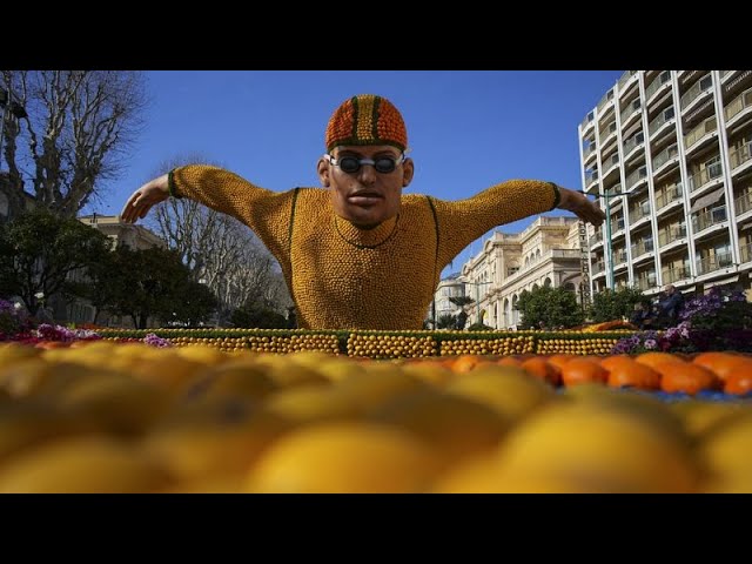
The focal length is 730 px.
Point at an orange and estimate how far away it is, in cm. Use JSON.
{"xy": [686, 377], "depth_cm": 84.0}
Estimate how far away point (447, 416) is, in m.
0.660
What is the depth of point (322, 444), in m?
0.641
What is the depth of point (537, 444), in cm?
64.5
